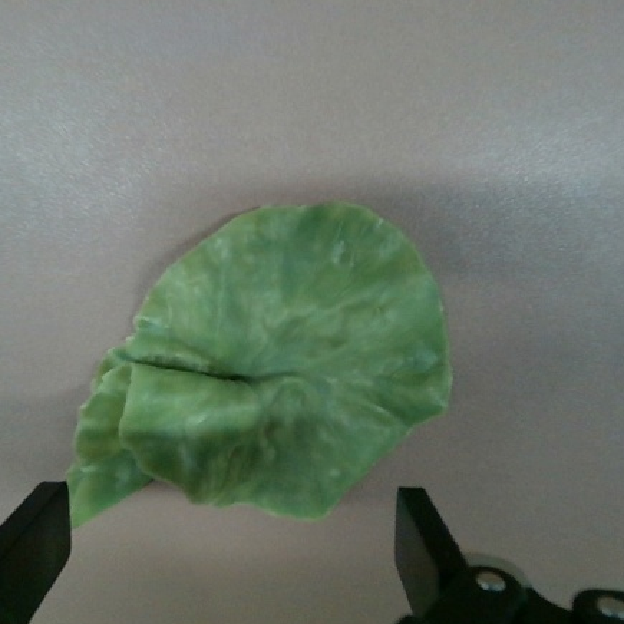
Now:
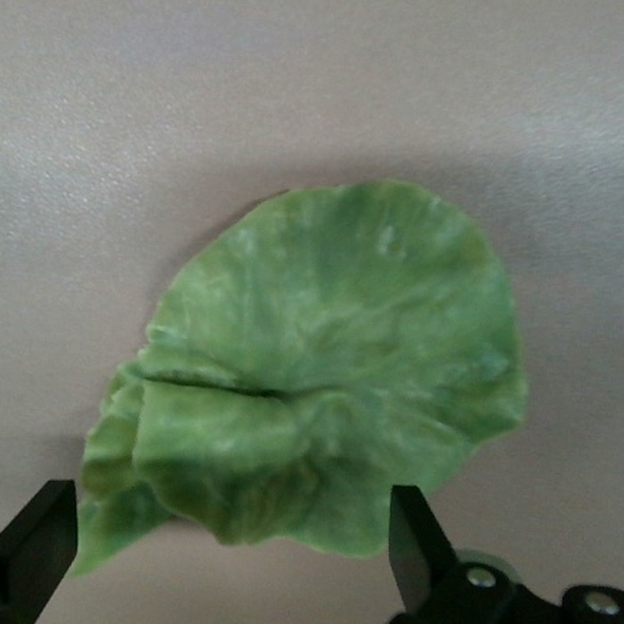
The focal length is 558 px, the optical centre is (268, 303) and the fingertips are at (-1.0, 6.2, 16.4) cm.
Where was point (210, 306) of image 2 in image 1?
[189, 301]
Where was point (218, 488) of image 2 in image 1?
[191, 456]
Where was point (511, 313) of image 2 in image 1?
[440, 317]
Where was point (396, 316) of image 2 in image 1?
[345, 315]
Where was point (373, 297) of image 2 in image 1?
[327, 299]
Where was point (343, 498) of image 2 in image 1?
[296, 469]
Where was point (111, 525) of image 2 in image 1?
[97, 488]
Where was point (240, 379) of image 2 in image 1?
[212, 364]
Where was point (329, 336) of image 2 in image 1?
[289, 330]
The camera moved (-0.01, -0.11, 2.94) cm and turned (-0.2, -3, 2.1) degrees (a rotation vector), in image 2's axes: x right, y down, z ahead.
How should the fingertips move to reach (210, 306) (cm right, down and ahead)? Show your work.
Match in image 1: (189, 301)
Lens distortion: small
Corrected for the turn = (189, 301) rotated by (0.2, 3, -2.1) degrees = (219, 301)
Parallax in x = 219 - 210 = 9 px, too small to triangulate
Depth ≈ 15.4 cm
Right of the camera = (x - centre x) · depth / focal length = (210 - 268) · 15.4 / 558 = -1.6 cm
Down from the camera = (y - centre y) · depth / focal length = (306 - 303) · 15.4 / 558 = 0.1 cm
From the fingertips = (right, down, depth) - fingertips = (-1.6, 0.1, 15.4) - (-1.0, 6.2, 16.4) = (-0.6, -6.1, -1.0) cm
Would the fingertips close on that exact spot? no
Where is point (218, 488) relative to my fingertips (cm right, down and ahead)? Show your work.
Match in image 1: (191, 456)
Lens distortion: small
Corrected for the turn = (191, 456) rotated by (0.2, 3, -2.1) degrees = (226, 455)
Parallax in y = 455 - 488 = -33 px
Pixels from centre = 455 - 303 = 152 px
Depth = (focal length · move down - pixels from centre · move ahead) / parallax = (558 · (-0.11) - 152 · 2.94) / (-33) = (-61.38 - 446.88) / (-33) = -508.26 / (-33) = 15.4 cm
Right of the camera = (x - centre x) · depth / focal length = (218 - 268) · 15.4 / 558 = -1.4 cm
Down from the camera = (y - centre y) · depth / focal length = (488 - 303) · 15.4 / 558 = 5.1 cm
From the fingertips = (right, down, depth) - fingertips = (-1.4, 5.1, 15.4) - (-1.0, 6.2, 16.4) = (-0.4, -1.1, -1.0) cm
Would the fingertips close on that exact spot? maybe
